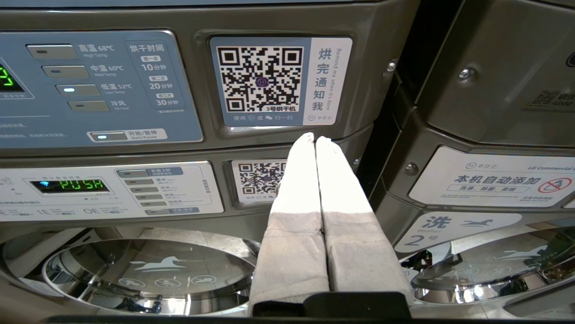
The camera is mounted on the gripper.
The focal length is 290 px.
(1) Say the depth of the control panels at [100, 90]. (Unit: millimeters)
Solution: 218 mm
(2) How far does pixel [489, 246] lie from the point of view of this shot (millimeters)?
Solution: 557 mm
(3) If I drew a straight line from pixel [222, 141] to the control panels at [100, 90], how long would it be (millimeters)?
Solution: 101 mm
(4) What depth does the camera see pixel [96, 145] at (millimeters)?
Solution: 260 mm
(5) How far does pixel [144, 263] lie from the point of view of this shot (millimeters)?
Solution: 538 mm
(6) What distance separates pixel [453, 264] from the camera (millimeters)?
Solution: 619 mm
